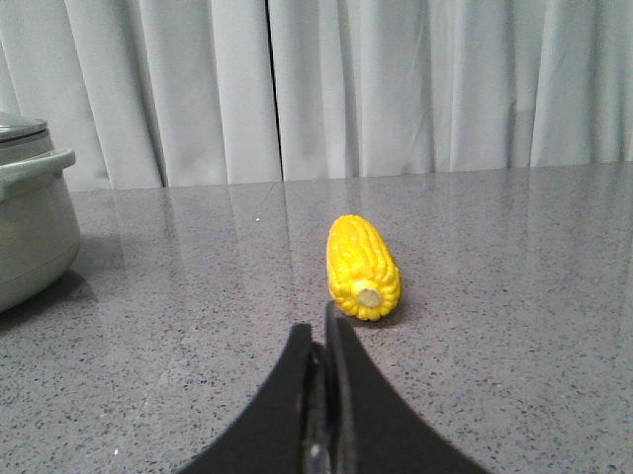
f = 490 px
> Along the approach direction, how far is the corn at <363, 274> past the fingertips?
19.9 cm
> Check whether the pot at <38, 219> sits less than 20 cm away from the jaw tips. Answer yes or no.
no
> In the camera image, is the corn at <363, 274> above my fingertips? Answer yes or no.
yes
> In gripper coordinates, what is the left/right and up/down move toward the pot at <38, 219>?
left 22.4 cm, then down 6.2 cm
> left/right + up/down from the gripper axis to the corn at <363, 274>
right 2.9 cm, then down 7.6 cm
